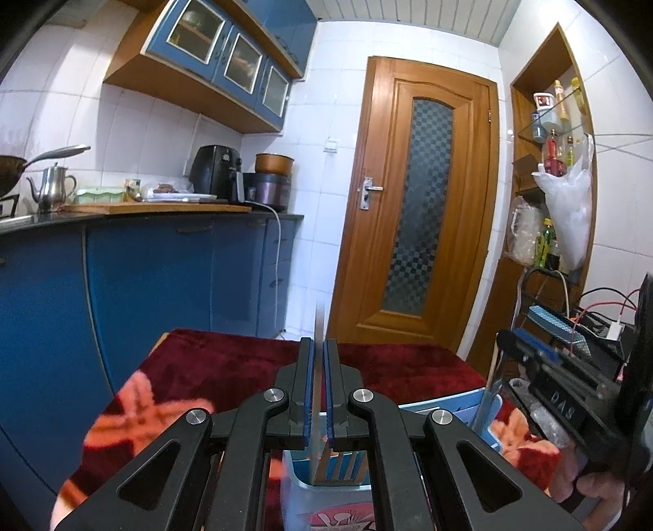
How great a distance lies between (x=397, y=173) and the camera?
48.52 inches

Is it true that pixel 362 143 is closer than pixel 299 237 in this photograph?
Yes

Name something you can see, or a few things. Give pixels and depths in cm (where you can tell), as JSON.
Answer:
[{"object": "wooden door", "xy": [412, 229], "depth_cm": 130.3}, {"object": "wooden slotted spatula", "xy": [317, 409]}, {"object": "dark red flowered cloth", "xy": [229, 368], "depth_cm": 32.4}, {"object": "light blue bin", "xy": [327, 490], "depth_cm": 9.4}]

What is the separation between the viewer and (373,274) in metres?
1.388

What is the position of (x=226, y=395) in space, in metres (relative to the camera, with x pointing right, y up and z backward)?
(-0.116, -0.142, -0.272)

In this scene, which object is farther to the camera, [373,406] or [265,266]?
[265,266]

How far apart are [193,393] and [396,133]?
143.2 cm

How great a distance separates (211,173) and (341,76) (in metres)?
1.061

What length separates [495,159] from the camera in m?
1.094

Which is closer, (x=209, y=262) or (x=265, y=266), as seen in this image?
(x=209, y=262)

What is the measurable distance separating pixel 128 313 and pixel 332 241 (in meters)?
1.176

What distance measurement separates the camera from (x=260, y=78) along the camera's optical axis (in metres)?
0.983

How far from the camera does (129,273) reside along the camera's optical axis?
0.485 m

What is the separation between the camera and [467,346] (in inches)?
53.29

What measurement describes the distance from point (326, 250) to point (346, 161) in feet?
1.804

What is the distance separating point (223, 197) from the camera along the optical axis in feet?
3.350

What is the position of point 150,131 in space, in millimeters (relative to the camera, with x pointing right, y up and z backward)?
(-775, 672, -801)

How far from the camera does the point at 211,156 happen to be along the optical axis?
0.943 metres
